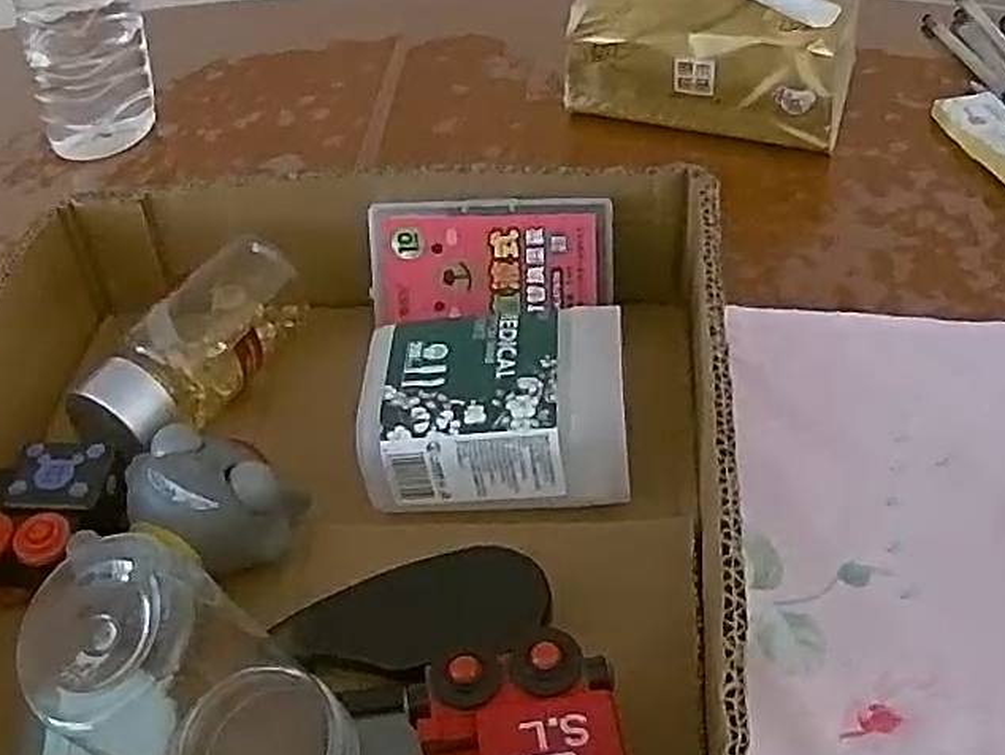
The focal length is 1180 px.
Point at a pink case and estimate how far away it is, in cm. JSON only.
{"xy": [487, 251], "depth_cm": 41.1}
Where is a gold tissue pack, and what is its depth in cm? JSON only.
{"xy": [709, 61], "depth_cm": 51.4}
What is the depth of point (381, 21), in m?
0.626
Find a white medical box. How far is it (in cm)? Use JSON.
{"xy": [495, 410], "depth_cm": 35.0}
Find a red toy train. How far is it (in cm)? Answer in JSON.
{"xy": [527, 719], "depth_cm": 29.0}
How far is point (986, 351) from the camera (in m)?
0.450
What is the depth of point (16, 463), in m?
0.349
